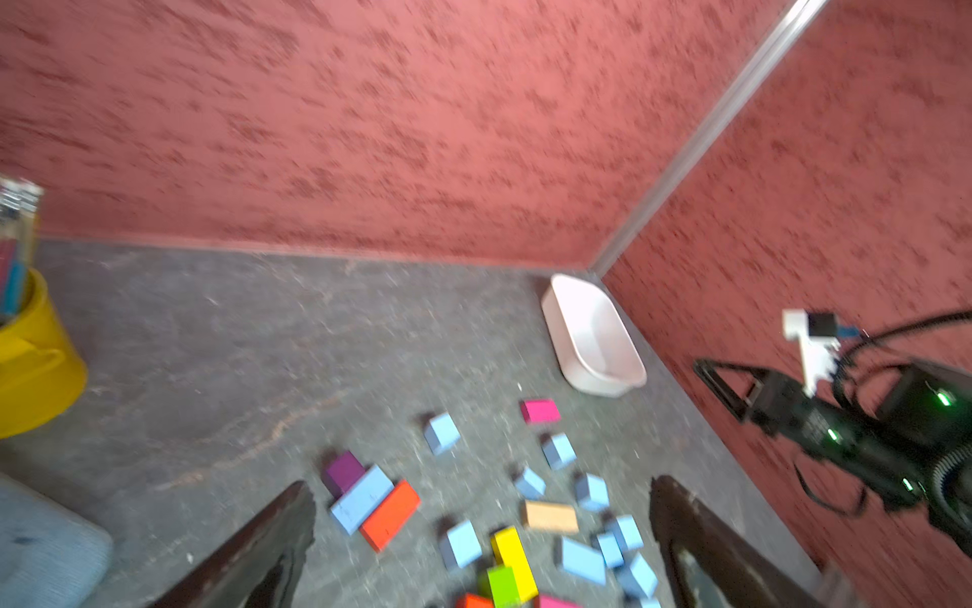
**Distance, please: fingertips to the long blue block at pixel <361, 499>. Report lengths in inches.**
~12.7 in

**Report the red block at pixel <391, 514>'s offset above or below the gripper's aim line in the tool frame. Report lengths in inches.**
down by 10.3 in

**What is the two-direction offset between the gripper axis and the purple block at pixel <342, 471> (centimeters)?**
left by 14.4 cm; down by 21.8 cm

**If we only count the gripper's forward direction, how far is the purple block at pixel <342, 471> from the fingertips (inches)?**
~7.0 in

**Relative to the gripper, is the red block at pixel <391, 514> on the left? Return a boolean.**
true

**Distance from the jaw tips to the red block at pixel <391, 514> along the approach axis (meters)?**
~0.164 m

